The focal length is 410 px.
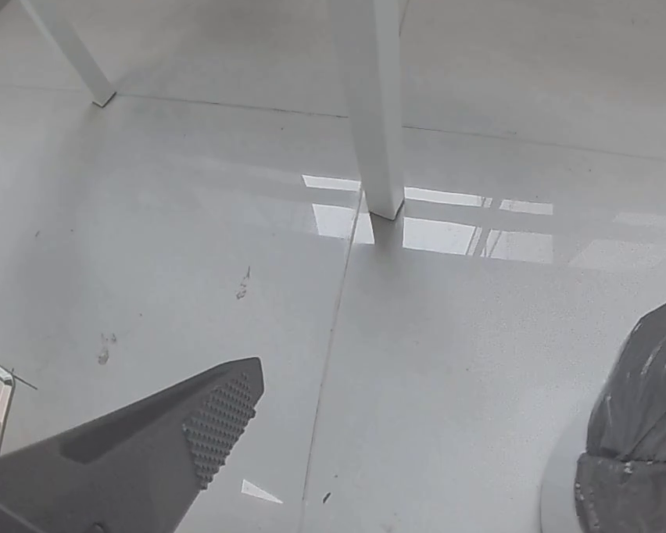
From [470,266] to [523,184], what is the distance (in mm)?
98

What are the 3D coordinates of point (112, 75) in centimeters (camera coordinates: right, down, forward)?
(-29.0, -22.0, 46.2)

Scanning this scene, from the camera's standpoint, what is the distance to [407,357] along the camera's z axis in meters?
0.30

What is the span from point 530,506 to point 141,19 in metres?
0.70

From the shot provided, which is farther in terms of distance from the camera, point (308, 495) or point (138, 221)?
point (138, 221)

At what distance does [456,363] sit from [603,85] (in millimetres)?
352

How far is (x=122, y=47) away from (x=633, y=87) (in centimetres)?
66.0

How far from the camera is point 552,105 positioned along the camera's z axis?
36.1 cm

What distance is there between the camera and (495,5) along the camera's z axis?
1.389 ft

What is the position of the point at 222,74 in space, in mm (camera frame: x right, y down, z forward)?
(-135, -210, 433)

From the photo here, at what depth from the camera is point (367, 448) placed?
288mm

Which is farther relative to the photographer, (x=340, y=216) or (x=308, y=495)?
(x=340, y=216)

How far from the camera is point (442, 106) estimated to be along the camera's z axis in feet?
1.24

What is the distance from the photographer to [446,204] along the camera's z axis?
0.34 metres

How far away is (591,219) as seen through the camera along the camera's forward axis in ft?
1.03

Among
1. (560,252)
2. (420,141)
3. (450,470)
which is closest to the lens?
(450,470)

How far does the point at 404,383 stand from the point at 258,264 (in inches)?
5.92

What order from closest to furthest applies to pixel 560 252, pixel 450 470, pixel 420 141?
pixel 450 470 < pixel 560 252 < pixel 420 141

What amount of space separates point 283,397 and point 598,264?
0.28 m

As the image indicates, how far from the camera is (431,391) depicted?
0.29 meters

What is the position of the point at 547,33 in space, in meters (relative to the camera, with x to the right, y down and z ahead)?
(0.258, -0.283, 0.395)

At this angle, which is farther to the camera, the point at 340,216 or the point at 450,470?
the point at 340,216

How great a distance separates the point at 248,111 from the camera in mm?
409
